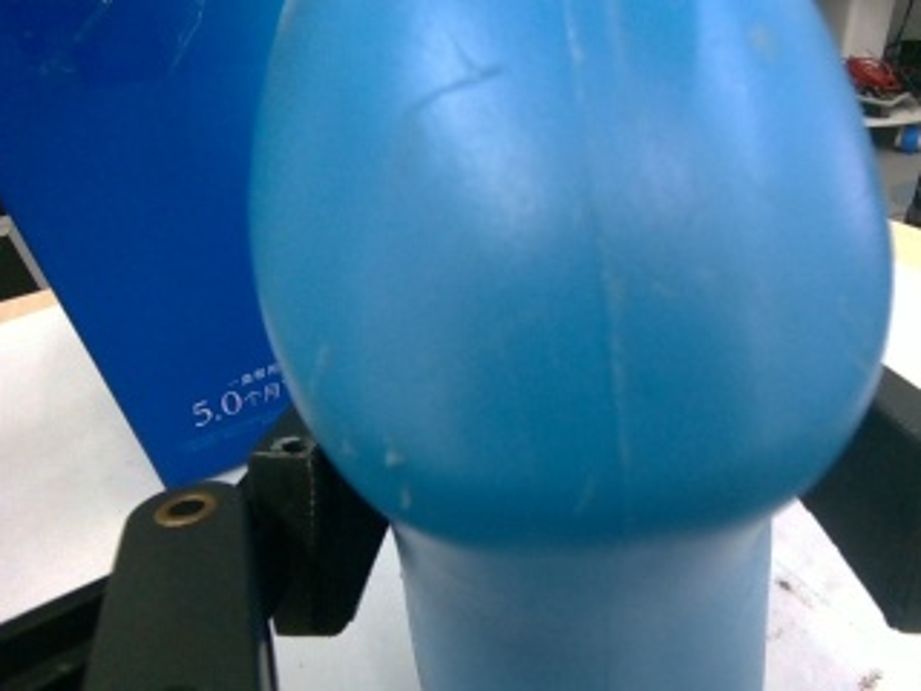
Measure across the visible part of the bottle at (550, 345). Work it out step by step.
Actual size ≈ 5.6 cm
Opposite edges: (274, 345), (885, 345)
Size in the image = 885 - 274 = 611 px
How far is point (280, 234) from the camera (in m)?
0.055
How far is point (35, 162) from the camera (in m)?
0.169
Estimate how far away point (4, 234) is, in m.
1.417
